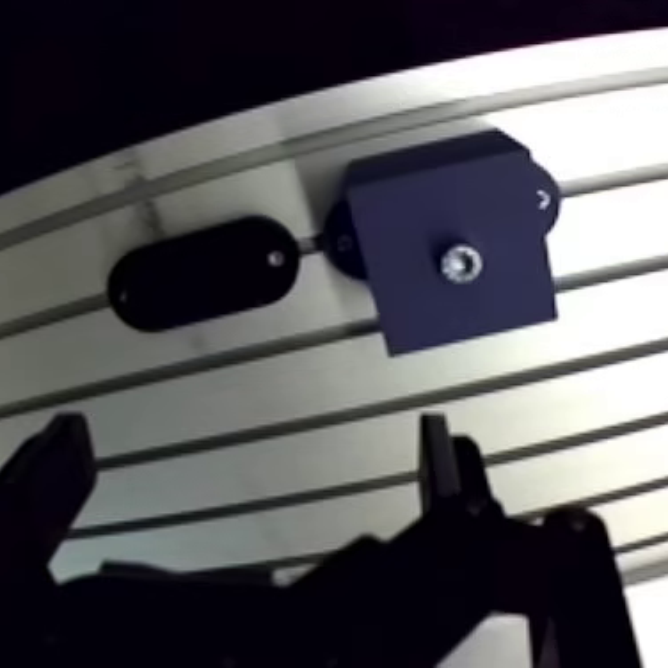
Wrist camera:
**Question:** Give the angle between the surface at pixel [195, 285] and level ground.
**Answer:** 5 deg.

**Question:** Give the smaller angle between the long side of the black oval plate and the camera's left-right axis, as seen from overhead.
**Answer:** 15 deg.

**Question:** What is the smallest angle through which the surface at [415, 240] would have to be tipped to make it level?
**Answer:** 1 deg.

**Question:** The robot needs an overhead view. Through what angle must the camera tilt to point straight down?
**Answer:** 24 deg.

